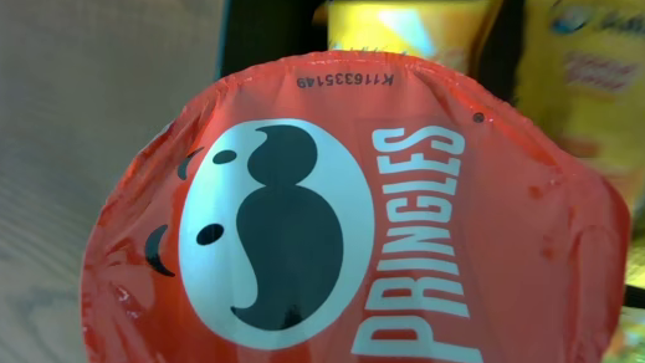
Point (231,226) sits 0.067 m from the camera.
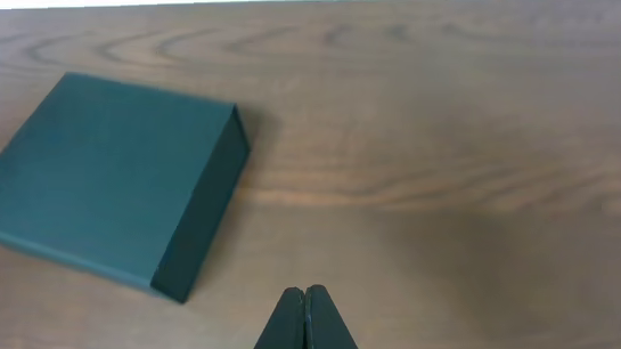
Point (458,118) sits 0.442 m from the camera.
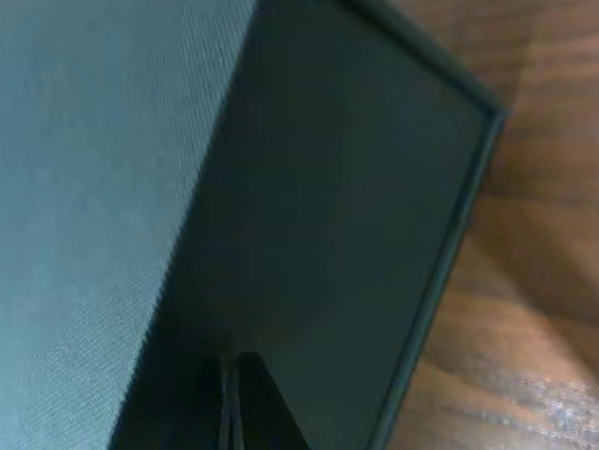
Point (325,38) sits 0.090 m from the camera.
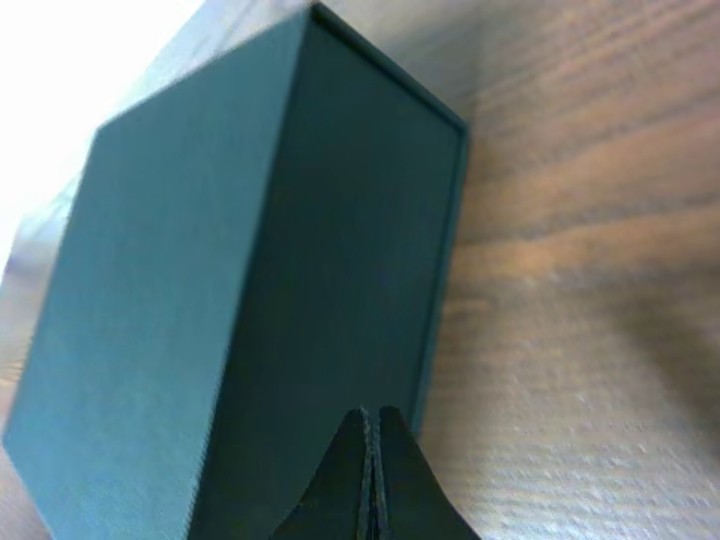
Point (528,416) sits 0.148 m from the camera.
